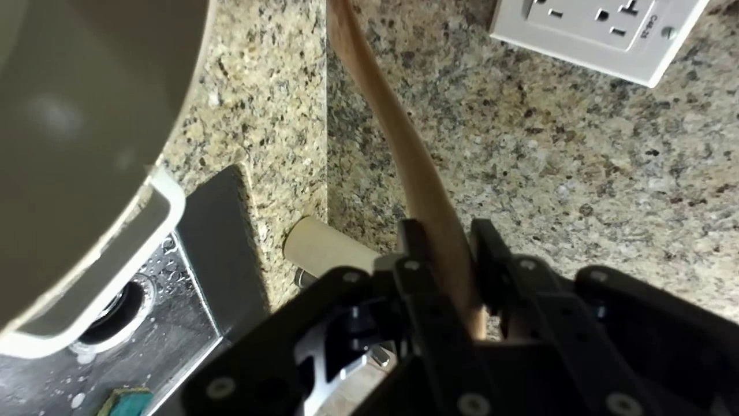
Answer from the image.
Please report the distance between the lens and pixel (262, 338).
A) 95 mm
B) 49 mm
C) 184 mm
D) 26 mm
A
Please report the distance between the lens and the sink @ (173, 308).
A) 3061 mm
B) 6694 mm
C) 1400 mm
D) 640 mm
D
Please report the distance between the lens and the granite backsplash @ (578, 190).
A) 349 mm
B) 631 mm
A
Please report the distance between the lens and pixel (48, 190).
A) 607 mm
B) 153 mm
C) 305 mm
B
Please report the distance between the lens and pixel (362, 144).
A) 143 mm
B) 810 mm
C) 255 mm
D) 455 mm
D
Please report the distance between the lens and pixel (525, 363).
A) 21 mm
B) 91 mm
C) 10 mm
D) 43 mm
B
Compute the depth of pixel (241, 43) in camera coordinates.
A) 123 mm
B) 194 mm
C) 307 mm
C
